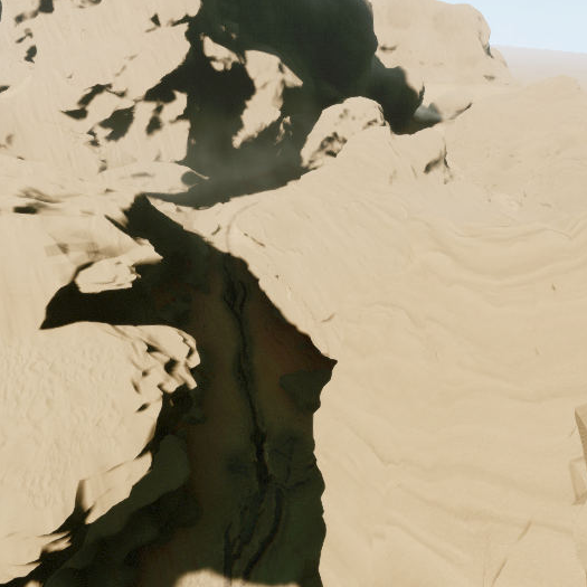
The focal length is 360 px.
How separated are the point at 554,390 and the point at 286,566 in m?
24.2

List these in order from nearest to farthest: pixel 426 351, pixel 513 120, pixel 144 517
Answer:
pixel 426 351 < pixel 144 517 < pixel 513 120

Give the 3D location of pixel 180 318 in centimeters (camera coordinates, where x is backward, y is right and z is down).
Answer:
(-3682, -1127, 239)

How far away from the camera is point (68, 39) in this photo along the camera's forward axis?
52.7 m

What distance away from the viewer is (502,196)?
5598 centimetres

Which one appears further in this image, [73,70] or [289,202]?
[73,70]

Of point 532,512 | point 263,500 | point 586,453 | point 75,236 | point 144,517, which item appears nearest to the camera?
point 586,453

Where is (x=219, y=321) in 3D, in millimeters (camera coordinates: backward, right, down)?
(-38870, -7781, 2904)

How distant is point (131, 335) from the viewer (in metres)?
18.3

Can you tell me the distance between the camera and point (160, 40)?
155ft

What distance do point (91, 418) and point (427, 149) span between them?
44059mm

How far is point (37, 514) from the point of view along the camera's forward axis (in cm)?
1175

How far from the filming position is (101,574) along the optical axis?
22.7 metres

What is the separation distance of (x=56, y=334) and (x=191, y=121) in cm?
4135

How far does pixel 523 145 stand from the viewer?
54.4 m

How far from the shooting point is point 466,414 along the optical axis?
30.3 feet

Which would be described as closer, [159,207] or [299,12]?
[159,207]

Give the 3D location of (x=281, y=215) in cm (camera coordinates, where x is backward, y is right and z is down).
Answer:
(-4217, -135, -934)

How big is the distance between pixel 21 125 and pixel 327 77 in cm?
4985

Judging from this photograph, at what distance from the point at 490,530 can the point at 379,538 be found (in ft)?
11.6

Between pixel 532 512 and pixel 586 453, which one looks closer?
pixel 586 453

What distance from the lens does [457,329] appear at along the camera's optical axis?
11.4 metres

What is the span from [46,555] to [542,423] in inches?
571
